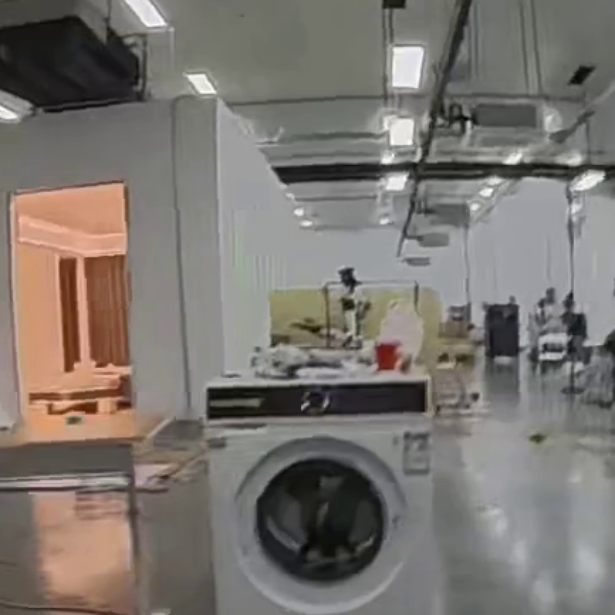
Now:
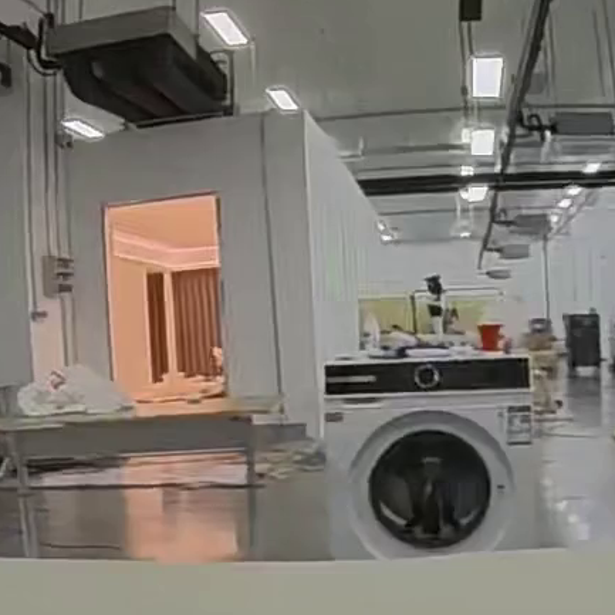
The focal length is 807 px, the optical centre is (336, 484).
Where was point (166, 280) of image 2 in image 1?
[78, 265]
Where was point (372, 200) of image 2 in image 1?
[289, 187]
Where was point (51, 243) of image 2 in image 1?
out of view
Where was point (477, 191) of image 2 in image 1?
[397, 179]
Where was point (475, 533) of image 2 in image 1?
[371, 564]
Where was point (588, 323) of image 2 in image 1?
[507, 312]
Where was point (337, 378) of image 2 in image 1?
[221, 401]
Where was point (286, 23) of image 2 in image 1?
[204, 6]
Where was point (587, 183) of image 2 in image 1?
[508, 174]
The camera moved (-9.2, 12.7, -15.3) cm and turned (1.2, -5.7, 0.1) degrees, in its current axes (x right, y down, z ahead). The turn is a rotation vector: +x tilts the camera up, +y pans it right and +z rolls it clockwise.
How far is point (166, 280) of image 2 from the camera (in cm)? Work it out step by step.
Match in image 1: (78, 265)
Lens distortion: too large to triangulate
Depth ≈ 743.2 cm
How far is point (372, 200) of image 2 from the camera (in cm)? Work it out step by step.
Match in image 1: (289, 187)
Lens distortion: too large to triangulate
Depth ≈ 826.4 cm
